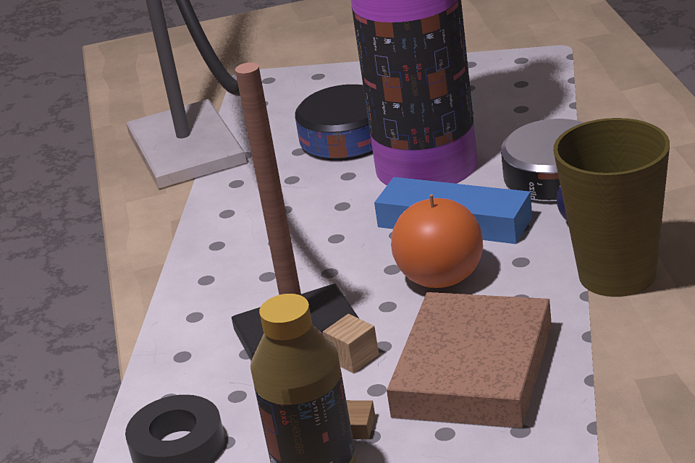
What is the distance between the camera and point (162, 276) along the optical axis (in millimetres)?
1188

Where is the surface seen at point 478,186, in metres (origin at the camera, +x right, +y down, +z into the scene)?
(0.104, -0.036, 1.194)

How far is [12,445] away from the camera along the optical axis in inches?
79.29

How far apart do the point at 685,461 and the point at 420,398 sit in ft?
0.57

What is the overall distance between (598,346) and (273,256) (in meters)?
0.24

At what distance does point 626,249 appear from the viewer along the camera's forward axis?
105.4 cm

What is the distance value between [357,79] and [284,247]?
42.1 cm

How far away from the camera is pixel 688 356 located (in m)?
1.01

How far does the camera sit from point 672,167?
122.4 cm

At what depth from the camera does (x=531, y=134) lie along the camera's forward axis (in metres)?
1.23

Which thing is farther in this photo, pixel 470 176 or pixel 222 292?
pixel 470 176

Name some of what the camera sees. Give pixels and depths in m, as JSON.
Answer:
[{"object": "cup", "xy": [614, 201], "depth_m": 1.028}, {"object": "can", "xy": [334, 123], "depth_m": 1.294}]

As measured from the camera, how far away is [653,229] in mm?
1056

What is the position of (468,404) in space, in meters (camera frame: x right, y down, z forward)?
(0.079, 0.113, 0.975)

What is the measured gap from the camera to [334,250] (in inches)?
46.70

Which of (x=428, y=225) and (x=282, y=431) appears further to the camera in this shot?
(x=428, y=225)

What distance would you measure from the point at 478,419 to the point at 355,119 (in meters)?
0.39

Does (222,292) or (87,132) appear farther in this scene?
(87,132)
